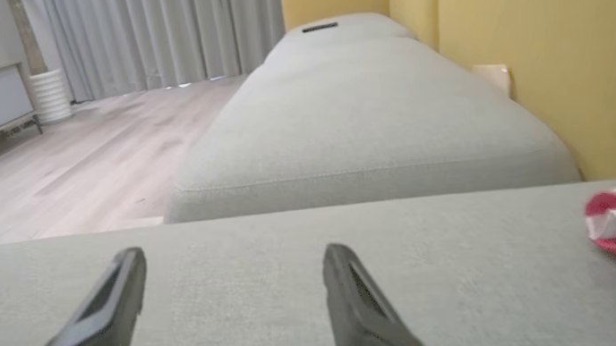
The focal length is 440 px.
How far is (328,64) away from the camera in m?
1.151

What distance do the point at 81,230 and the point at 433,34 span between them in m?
1.302

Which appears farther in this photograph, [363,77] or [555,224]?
[363,77]

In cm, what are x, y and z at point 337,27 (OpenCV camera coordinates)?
(11.3, -61.4, 200.5)

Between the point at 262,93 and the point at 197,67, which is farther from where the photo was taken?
the point at 197,67

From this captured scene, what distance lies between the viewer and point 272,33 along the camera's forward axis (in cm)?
366.2

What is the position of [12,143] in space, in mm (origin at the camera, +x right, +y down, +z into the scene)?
(-1981, -219, 2729)

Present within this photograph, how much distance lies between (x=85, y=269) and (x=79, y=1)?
395.2 cm

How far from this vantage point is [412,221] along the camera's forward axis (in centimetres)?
37.0

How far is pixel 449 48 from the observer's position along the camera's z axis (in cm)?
138.7

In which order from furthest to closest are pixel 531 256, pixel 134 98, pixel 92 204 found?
pixel 134 98 → pixel 92 204 → pixel 531 256

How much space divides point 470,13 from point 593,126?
628 millimetres

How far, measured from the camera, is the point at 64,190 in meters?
1.681

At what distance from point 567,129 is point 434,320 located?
0.528 meters

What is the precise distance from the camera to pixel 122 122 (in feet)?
9.066

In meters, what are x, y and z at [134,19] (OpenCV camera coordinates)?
(-1.430, -1.282, 3.623)

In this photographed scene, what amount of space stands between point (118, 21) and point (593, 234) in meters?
4.002

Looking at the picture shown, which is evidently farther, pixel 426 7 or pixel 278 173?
pixel 426 7

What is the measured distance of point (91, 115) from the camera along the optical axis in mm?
3189

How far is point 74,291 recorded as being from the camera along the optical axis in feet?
1.029

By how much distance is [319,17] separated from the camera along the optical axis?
2.790 meters

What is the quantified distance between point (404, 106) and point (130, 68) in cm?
356.5

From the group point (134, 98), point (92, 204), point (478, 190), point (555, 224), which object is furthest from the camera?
point (134, 98)
